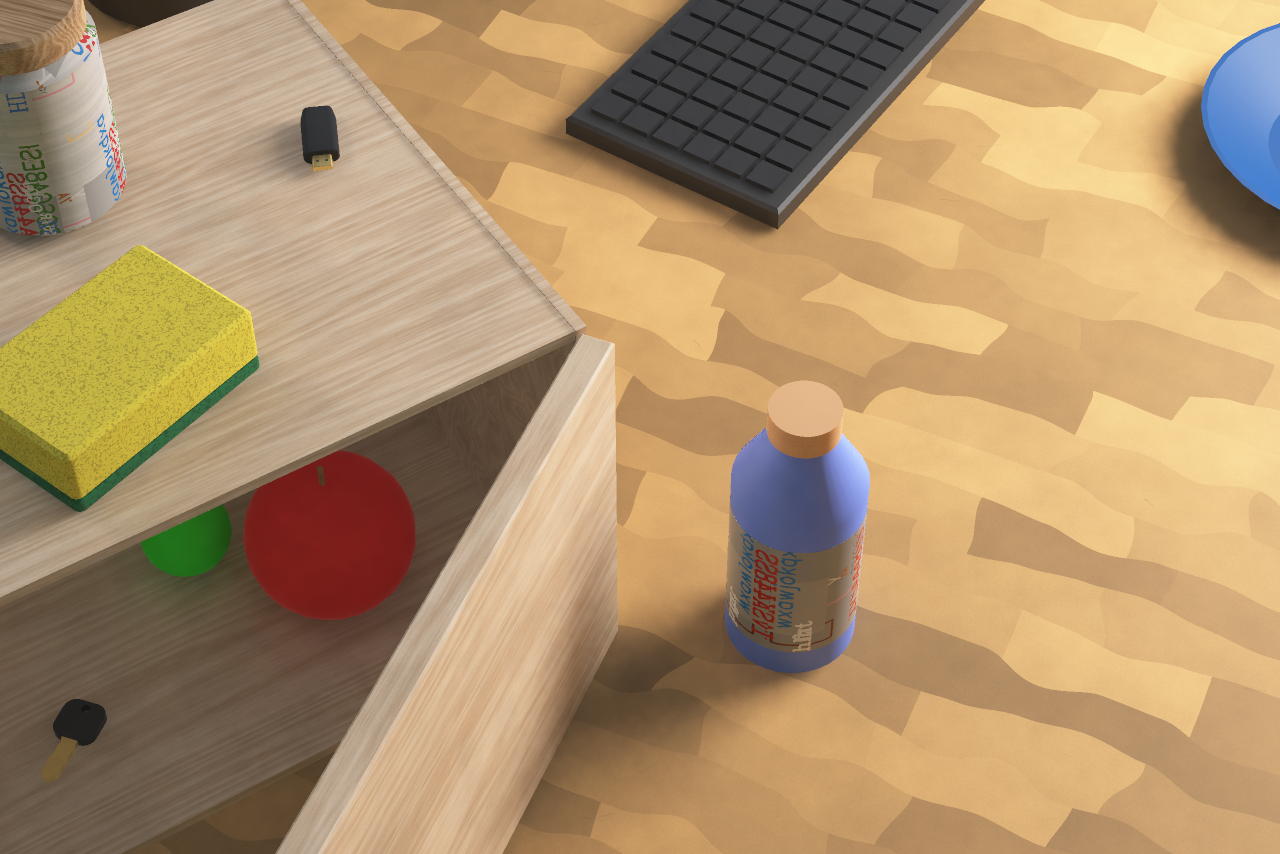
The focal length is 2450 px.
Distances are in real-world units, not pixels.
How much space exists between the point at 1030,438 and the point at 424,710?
0.408m

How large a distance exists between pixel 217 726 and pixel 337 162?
24.2 centimetres

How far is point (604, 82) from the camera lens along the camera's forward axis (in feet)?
4.238

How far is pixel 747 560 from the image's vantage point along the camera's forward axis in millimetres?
1011

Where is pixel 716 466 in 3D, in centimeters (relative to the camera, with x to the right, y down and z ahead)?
(3.5, 1.8, 113.2)

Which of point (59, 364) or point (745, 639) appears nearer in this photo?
point (59, 364)

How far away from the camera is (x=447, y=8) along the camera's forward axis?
1.353 meters

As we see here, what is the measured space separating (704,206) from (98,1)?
0.363m

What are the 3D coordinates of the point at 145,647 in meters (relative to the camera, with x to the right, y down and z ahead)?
(-0.214, 0.095, 1.057)

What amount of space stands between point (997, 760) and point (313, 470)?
31.2 cm

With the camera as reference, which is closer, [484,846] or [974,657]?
[484,846]

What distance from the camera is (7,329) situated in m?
0.934

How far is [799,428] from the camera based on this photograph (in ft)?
3.156

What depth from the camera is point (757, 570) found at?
3.314 ft

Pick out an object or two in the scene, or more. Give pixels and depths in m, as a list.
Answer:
- sponge (117, 375): 0.877 m
- bottle (796, 534): 0.984 m

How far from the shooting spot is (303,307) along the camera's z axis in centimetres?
94.2

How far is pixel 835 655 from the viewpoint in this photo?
3.467 feet
